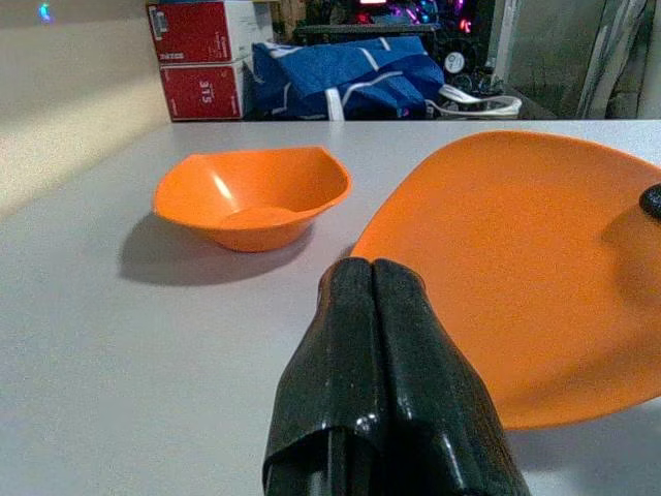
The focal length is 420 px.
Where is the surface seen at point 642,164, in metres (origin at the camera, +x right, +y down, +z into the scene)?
(0.200, -0.054, 0.271)

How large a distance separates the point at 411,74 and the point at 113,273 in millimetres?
667

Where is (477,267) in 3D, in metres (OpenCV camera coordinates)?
(0.093, 0.013, 0.275)

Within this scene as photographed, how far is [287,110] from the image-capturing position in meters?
0.823

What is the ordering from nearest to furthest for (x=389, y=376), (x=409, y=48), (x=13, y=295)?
(x=389, y=376) < (x=13, y=295) < (x=409, y=48)

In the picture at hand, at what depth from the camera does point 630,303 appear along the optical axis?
0.226 meters

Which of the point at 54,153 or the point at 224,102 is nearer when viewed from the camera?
the point at 54,153

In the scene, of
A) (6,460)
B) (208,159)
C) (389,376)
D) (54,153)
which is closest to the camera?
(389,376)

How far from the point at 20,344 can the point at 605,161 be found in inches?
17.10

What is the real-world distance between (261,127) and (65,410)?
1.979ft

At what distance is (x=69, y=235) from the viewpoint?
17.35 inches

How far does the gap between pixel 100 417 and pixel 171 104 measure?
73.5cm

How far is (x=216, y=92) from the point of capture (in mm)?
823

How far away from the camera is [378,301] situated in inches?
3.02

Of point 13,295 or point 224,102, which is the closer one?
point 13,295

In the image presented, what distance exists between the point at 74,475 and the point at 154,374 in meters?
0.069

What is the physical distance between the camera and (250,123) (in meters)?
0.785

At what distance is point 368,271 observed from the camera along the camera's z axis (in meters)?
0.089

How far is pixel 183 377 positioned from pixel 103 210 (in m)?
0.307

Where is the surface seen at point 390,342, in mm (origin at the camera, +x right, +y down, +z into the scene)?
(9, 15, 66)

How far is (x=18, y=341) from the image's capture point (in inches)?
12.00

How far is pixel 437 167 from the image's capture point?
34.2 cm

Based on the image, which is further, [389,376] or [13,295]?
[13,295]
